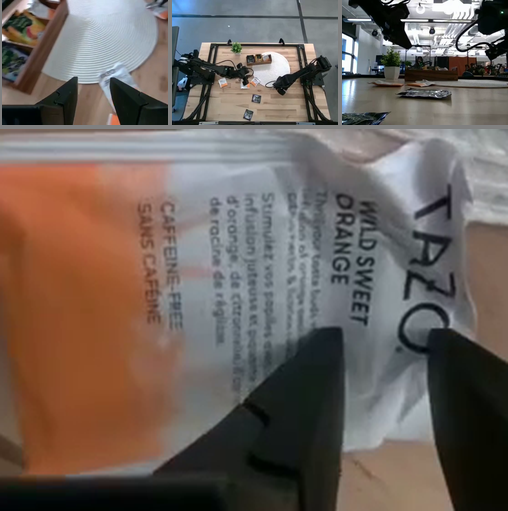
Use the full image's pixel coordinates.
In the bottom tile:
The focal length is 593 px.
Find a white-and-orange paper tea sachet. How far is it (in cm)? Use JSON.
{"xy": [208, 285], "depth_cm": 9.9}
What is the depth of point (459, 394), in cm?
8.5
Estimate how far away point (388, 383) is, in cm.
11.3
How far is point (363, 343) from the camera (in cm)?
10.8
